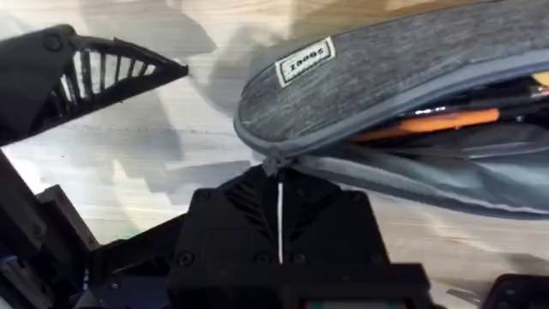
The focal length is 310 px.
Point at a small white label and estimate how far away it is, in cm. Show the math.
Position in the image: (319, 52)
Edge pixels: (277, 76), (334, 47)
Size in the image = √((334 − 277)² + (76 − 47)²) = 64 px
Physical size ≈ 3.8 cm
Distance = focal length × physical size ÷ size in the image = 310 × 3.8 ÷ 64 = 18.4 cm
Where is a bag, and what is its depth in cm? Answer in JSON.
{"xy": [376, 72], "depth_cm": 14.5}
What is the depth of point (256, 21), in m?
0.22
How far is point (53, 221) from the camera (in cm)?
18.3
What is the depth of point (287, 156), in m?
0.19
